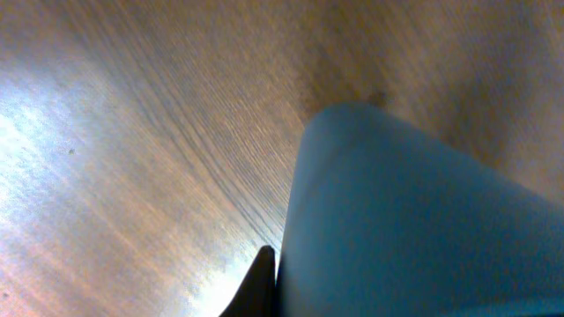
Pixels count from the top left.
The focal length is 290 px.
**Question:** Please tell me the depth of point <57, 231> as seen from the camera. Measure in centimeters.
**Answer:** 27 cm

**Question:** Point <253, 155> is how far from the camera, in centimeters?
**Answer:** 24 cm

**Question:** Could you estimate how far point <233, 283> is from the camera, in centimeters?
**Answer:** 28 cm

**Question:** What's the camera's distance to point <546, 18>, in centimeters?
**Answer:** 20 cm

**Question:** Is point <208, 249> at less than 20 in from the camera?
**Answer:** Yes

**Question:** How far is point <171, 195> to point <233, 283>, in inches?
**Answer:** 4 in

